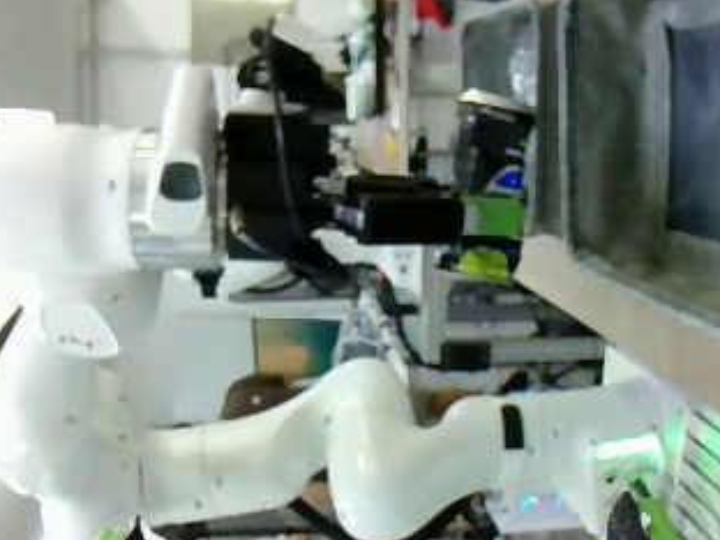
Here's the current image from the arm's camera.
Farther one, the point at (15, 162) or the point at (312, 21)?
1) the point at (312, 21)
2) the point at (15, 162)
1
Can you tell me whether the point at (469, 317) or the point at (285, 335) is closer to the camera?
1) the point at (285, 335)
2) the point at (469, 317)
2
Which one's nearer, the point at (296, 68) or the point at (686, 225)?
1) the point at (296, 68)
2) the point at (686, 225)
1
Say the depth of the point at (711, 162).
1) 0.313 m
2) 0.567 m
2
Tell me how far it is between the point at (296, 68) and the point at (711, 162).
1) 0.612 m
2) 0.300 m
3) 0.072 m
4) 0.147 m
2
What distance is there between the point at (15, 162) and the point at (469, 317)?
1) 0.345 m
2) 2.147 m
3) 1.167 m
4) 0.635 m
2
